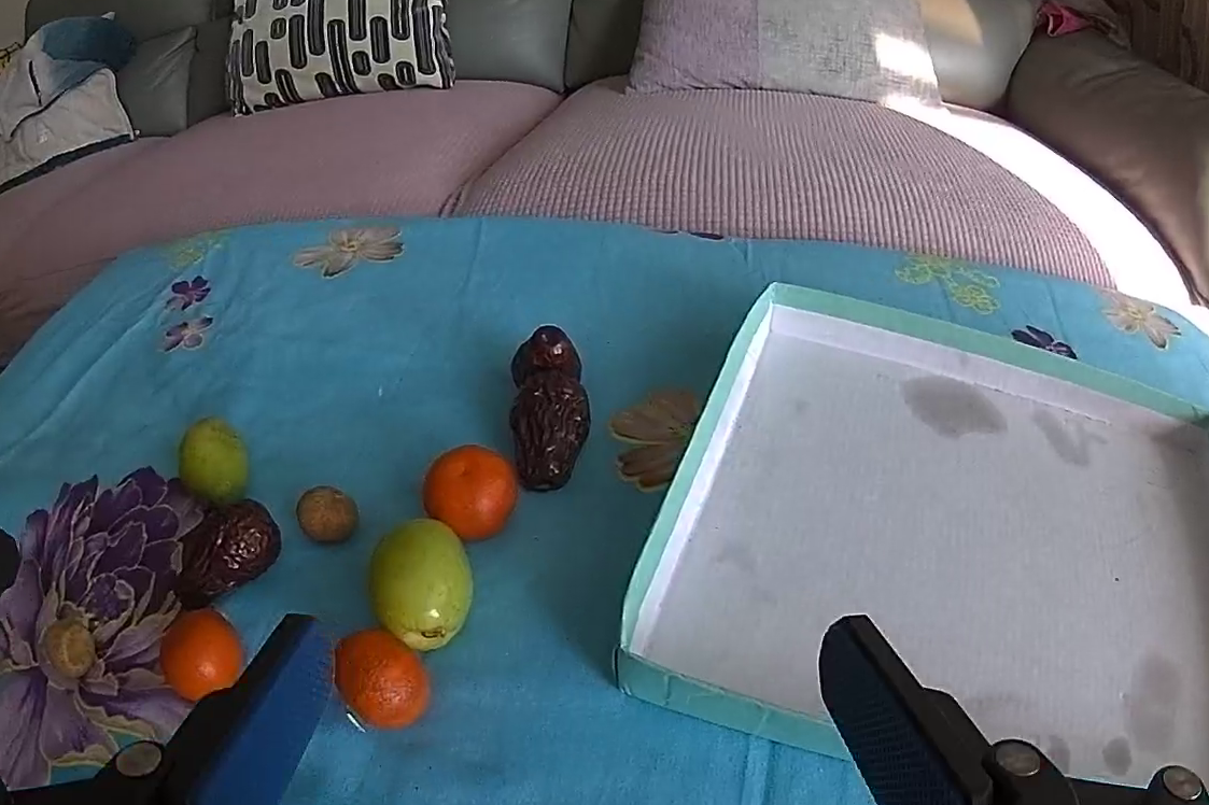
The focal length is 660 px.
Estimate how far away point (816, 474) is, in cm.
27.8
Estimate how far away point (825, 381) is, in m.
0.32
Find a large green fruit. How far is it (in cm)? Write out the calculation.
Pixel: (422, 578)
Edge pixels: (403, 525), (438, 647)
Size in pixels = √((438 − 403)² + (647 − 525)²) = 127 px
Real size ≈ 4.6 cm
Distance = focal length × real size ÷ size in pixels = 660 × 4.6 ÷ 127 = 23.9 cm
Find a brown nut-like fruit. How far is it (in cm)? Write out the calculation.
Pixel: (548, 418)
Edge pixels: (549, 370), (549, 490)
Size in pixels = 490 − 370 = 120 px
Real size ≈ 5.5 cm
Distance = focal length × real size ÷ size in pixels = 660 × 5.5 ÷ 120 = 30.2 cm
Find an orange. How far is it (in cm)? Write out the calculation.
Pixel: (469, 491)
Edge pixels: (433, 463), (508, 516)
Size in pixels = √((508 − 433)² + (516 − 463)²) = 92 px
Real size ≈ 3.8 cm
Distance = focal length × real size ÷ size in pixels = 660 × 3.8 ÷ 92 = 27.3 cm
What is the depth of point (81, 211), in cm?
69.9
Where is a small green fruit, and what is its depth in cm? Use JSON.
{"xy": [212, 452], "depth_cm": 28.2}
